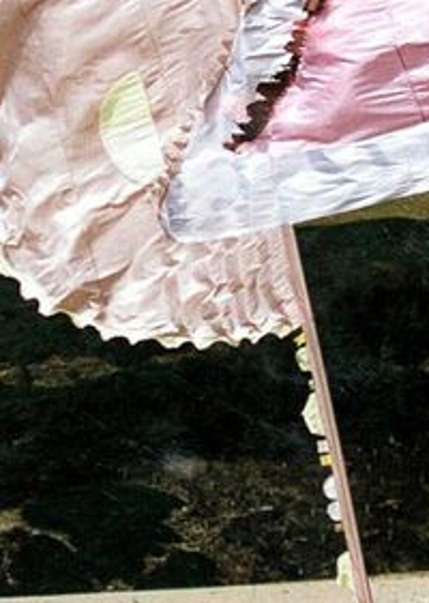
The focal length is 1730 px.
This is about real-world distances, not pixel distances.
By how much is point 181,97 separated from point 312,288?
1253 inches

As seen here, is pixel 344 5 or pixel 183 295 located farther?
pixel 183 295

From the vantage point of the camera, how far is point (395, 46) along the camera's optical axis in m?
8.58

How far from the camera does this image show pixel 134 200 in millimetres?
12950

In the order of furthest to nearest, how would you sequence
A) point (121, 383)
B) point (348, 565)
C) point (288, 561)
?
point (121, 383), point (288, 561), point (348, 565)

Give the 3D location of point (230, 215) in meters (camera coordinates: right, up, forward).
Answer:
(0.09, 0.46, 9.20)

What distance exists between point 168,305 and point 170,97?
1.54 metres

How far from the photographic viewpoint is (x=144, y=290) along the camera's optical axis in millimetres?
12932

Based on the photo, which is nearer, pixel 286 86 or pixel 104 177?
pixel 286 86

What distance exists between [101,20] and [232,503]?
82.6ft

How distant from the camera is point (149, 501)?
1481 inches

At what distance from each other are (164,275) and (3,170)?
63.2 inches

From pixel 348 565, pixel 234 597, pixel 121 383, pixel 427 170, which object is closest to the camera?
pixel 427 170

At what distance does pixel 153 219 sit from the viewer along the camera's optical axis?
12.9m

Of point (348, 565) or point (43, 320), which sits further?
point (43, 320)

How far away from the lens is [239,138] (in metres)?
9.01

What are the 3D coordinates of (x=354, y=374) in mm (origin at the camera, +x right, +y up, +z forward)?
(3374, -1742, 41891)

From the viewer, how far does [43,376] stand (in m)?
42.6

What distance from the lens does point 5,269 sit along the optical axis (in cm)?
1344

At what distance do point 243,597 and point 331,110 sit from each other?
1980 cm

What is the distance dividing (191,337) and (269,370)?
3016cm

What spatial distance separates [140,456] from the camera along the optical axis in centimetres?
3971

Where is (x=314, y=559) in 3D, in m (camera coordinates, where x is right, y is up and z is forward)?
(2.00, -5.15, 35.29)
